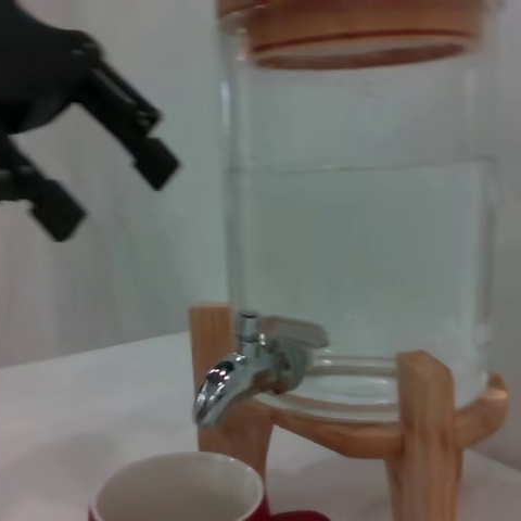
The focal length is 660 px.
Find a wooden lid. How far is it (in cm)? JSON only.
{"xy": [357, 26], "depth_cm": 31.4}
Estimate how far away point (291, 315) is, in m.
0.35
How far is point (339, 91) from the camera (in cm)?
32.4
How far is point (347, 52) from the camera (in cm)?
31.8
